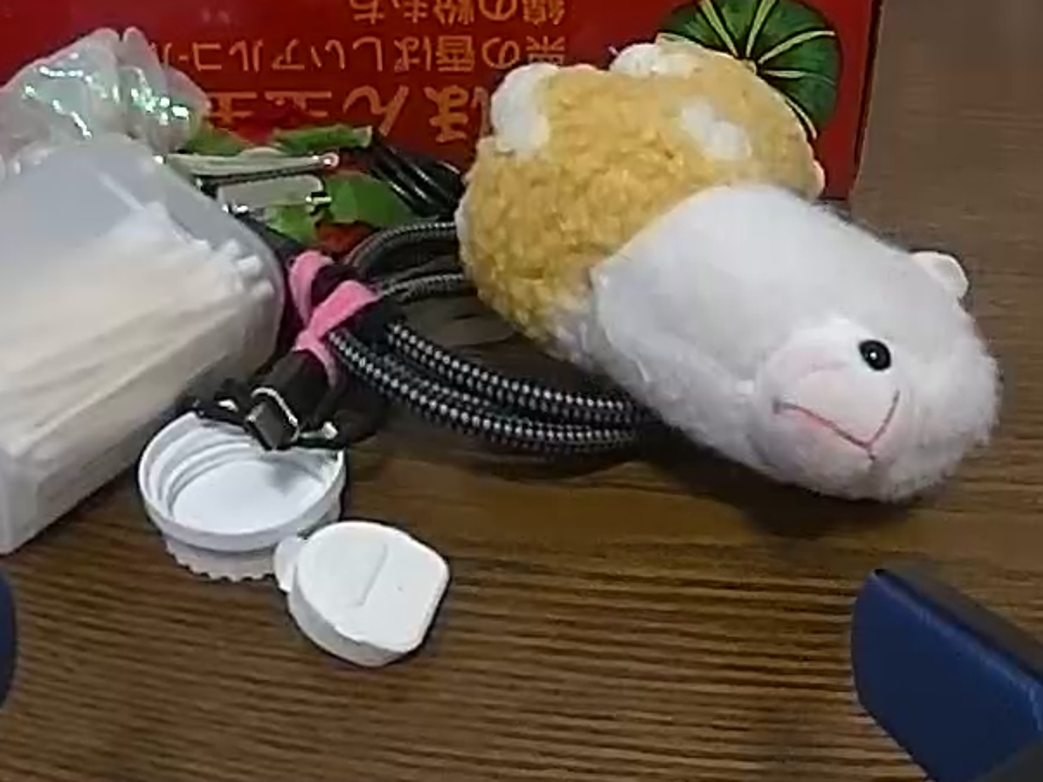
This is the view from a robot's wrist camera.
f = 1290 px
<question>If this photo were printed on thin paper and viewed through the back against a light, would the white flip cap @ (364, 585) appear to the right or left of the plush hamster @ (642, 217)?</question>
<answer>right</answer>
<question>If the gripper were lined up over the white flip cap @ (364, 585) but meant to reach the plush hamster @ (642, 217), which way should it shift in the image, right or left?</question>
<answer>right</answer>
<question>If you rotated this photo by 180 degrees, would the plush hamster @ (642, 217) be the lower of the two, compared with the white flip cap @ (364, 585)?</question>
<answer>yes</answer>
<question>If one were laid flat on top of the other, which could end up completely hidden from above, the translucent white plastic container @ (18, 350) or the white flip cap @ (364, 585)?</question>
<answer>the white flip cap</answer>
